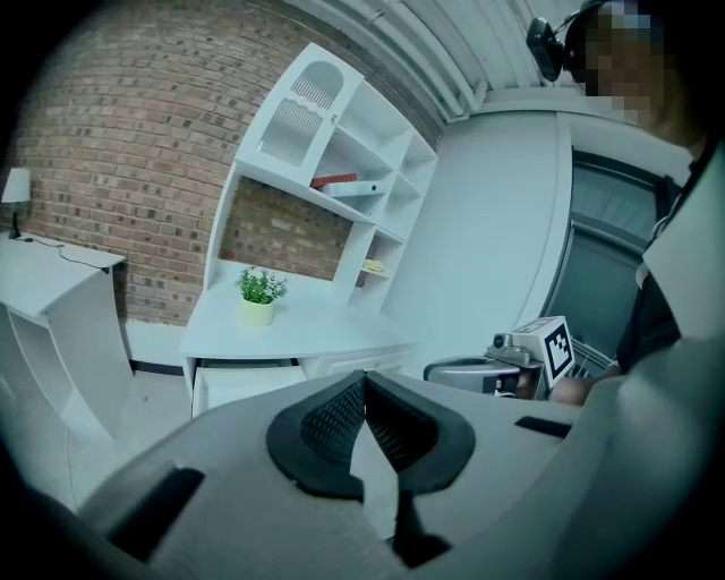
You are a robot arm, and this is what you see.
Order the surface at <387, 288> and the surface at <273, 246> by distance to the camera: which is closest?
Answer: The surface at <273, 246>, I think.
Of the surface at <215, 211> and the surface at <504, 173>, which one is farther from the camera?
Answer: The surface at <504, 173>, I'd say.
Determine the distance from the surface at <215, 211> to the surface at <504, 173>. (in inches) Round it.
Answer: Roughly 71 inches in a straight line.
